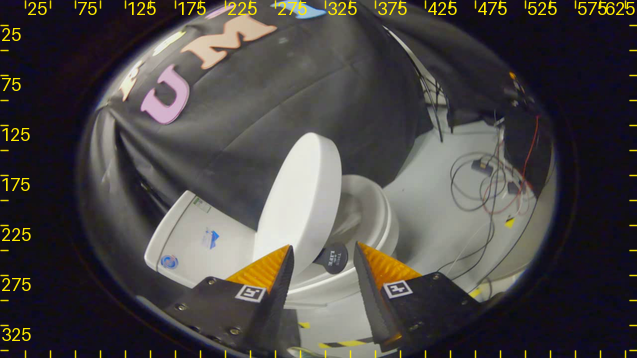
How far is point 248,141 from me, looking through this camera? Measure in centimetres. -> 61.3 cm
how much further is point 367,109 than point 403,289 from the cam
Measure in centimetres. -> 56.0 cm
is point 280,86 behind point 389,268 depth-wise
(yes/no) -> yes
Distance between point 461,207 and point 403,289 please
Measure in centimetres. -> 74.2 cm
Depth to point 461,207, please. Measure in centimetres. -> 52.5 cm
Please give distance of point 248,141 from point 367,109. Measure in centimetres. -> 53.1 cm
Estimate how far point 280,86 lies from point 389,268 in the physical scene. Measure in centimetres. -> 69.6 cm
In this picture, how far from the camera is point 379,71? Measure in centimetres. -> 52.0 cm
